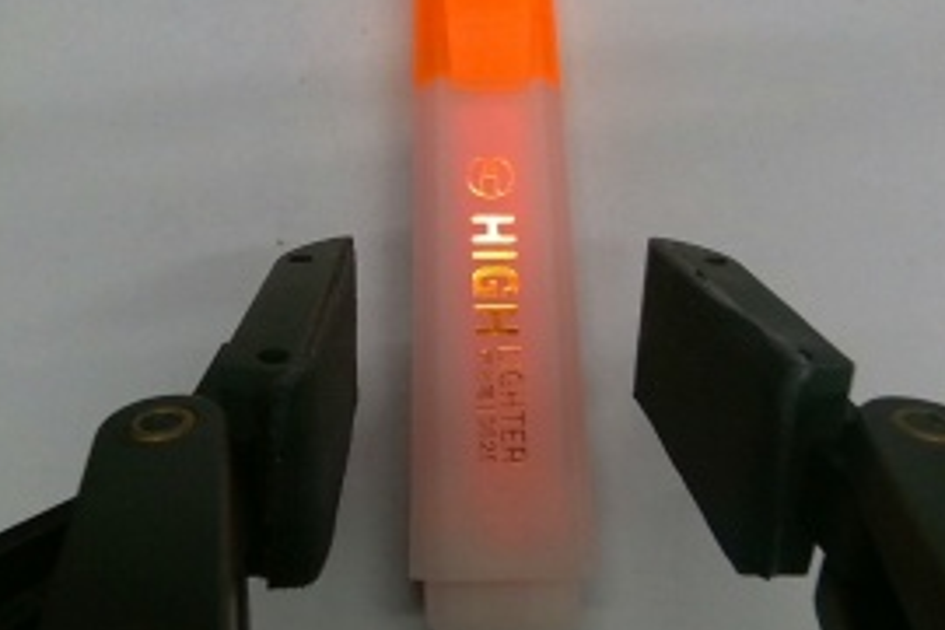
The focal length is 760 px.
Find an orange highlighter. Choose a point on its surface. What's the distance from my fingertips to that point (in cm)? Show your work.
Where the fingertips would meet: pixel (515, 307), depth ~ 11.2 cm
Orange highlighter: pixel (502, 491), depth ~ 11.2 cm
Forward = object depth - fingertip depth = 11.2 - 11.2 = 0.0 cm
Right of the fingertips ~ -0.2 cm
Down from the fingertips ~ 2.7 cm
Total distance = sqrt(forward**2 + right**2 + down**2) = sqrt(0.0**2 + (-0.2)**2 + 2.7**2) = 2.7 cm
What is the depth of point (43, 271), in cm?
12.2
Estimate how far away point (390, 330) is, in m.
0.122
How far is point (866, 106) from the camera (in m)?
0.137
